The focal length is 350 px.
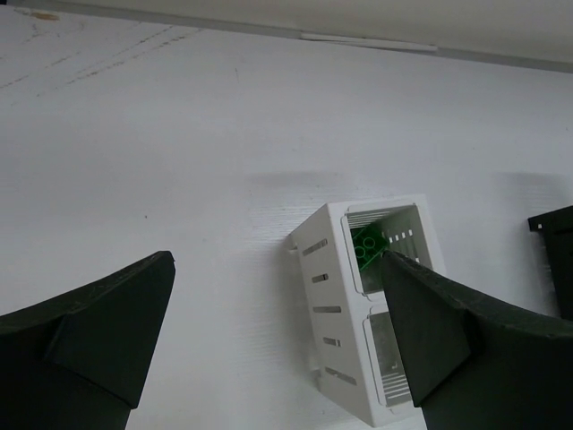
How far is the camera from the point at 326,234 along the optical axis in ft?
1.059

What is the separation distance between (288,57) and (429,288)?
47.7 centimetres

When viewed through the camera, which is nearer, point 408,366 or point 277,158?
point 408,366

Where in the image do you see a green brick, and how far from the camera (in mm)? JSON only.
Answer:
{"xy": [369, 246], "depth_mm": 397}

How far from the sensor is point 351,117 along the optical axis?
0.501 m

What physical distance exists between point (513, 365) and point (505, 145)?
59.9cm

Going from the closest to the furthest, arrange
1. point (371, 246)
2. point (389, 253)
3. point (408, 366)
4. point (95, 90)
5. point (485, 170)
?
point (408, 366) < point (389, 253) < point (371, 246) < point (95, 90) < point (485, 170)

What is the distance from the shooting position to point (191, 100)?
450 millimetres

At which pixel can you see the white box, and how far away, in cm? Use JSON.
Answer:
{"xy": [372, 305], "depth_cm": 29.9}

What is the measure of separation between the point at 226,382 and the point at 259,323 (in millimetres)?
70

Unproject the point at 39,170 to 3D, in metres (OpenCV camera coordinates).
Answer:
(-0.278, -0.055, 0.386)

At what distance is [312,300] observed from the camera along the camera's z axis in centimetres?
38.3

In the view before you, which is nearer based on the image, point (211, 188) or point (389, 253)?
point (389, 253)

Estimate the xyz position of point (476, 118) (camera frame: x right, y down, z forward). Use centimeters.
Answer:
(30.1, -16.2, 55.7)

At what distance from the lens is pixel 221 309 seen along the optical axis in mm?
395

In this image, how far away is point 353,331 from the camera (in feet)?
0.959

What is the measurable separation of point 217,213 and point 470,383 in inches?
14.51

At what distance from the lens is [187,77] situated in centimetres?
45.7

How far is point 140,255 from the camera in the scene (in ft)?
1.275
